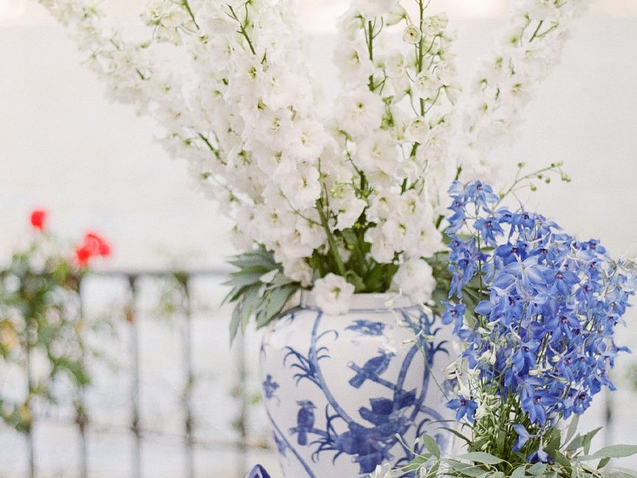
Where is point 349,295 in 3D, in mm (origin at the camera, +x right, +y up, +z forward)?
(35, -65, 942)

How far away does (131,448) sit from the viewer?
15.4 feet

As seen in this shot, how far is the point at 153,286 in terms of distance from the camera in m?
3.38

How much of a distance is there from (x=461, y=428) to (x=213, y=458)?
153 inches

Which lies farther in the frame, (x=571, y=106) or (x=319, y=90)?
(x=571, y=106)

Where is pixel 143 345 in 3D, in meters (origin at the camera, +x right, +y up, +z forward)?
(-1.75, -1.07, 8.43)

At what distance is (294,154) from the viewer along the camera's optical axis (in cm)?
82

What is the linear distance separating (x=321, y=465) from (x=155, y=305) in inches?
89.1

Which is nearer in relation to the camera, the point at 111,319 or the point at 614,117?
the point at 111,319

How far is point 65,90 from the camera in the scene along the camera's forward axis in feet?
48.6

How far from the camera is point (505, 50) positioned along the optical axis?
887 millimetres

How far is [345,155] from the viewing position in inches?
35.9

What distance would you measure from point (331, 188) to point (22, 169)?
43.8ft

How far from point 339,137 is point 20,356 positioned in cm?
166

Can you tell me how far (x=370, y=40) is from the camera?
854 mm

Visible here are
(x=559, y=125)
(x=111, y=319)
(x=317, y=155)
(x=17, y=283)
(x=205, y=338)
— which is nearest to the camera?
(x=317, y=155)

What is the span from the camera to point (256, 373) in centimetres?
385

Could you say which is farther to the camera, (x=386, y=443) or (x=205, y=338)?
(x=205, y=338)

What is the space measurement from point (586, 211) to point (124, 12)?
34.1 ft

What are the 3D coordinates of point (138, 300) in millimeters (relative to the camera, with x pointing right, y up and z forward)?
(-604, -206, 2824)

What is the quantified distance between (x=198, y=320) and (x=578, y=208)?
511 cm

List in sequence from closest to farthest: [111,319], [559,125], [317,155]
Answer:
[317,155]
[111,319]
[559,125]

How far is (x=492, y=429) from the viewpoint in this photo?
0.74 meters
